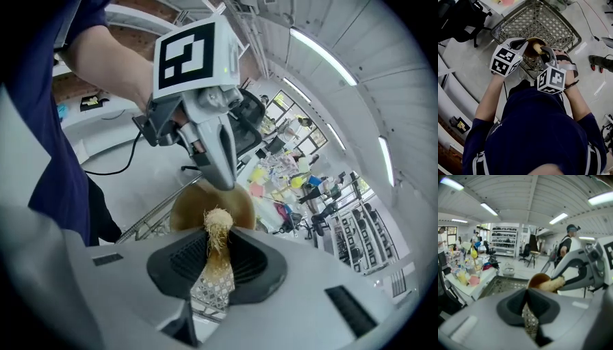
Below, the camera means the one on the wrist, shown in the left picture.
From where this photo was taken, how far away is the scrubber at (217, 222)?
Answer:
I'd estimate 0.095 m.
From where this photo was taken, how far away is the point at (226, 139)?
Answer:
I'd estimate 0.149 m.
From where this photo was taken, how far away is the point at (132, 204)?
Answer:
I'd estimate 0.792 m.
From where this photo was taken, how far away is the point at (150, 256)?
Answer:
I'd estimate 0.043 m.
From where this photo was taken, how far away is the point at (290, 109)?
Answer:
I'd estimate 3.558 m.
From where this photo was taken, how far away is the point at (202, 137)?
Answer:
I'd estimate 0.096 m.
